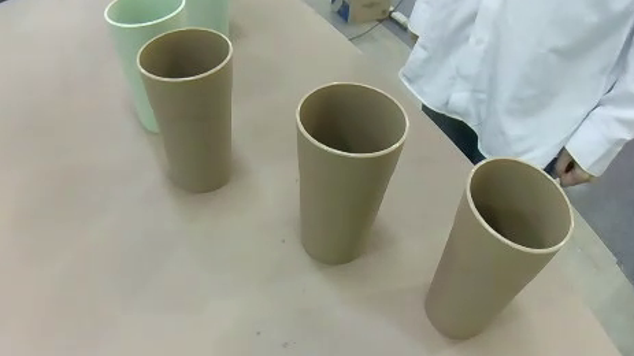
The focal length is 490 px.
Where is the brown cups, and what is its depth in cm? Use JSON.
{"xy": [351, 169], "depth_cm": 35.0}
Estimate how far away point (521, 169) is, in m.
0.335
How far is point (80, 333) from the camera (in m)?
0.443
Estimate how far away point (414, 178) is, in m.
0.537
